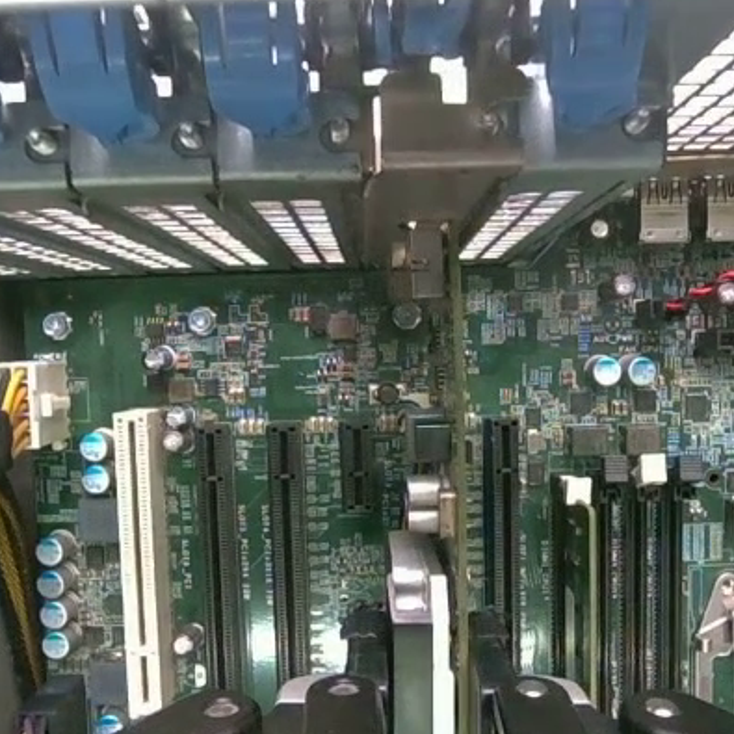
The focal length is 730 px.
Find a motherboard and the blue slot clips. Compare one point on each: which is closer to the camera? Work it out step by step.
Motherboard: at (682, 409), depth ≈ 20.9 cm
Blue slot clips: at (246, 64), depth ≈ 8.5 cm
Compare the depths: 8.5 < 20.9
Closer: blue slot clips
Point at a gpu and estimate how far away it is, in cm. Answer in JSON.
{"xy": [420, 632], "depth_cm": 13.1}
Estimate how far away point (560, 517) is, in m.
0.20
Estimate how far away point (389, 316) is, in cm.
20.9
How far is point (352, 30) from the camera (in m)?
0.09
